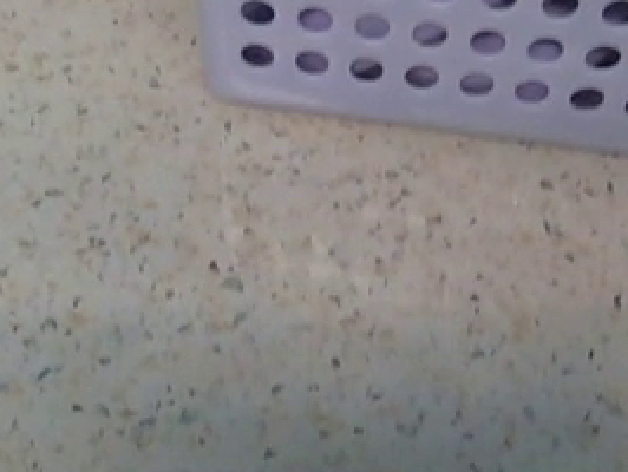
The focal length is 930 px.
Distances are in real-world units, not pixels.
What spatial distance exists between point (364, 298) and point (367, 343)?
13mm

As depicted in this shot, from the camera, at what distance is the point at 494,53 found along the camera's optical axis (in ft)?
0.752

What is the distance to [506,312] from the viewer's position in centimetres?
22.6

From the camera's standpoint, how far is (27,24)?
281mm

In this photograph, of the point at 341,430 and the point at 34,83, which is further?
the point at 34,83

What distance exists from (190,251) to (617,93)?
4.56 inches

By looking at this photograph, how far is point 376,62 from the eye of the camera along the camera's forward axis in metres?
0.242

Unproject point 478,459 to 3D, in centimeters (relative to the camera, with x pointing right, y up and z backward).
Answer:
(3.5, -4.7, -20.3)

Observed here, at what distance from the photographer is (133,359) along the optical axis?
0.697 feet

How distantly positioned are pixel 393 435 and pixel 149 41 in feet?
0.470

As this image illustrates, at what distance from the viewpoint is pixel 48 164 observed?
247mm

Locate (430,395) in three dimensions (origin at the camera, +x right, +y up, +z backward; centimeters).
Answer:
(2.6, -3.5, -21.1)

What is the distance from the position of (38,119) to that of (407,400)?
12.8cm

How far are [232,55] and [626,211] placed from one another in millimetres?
114

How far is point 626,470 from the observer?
0.203m

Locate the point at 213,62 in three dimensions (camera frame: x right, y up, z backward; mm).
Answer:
(-27, 47, -248)

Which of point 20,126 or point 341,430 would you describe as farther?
point 20,126

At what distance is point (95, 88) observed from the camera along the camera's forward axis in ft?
0.869

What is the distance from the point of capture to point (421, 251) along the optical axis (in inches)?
9.27

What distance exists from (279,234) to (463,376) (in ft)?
0.190
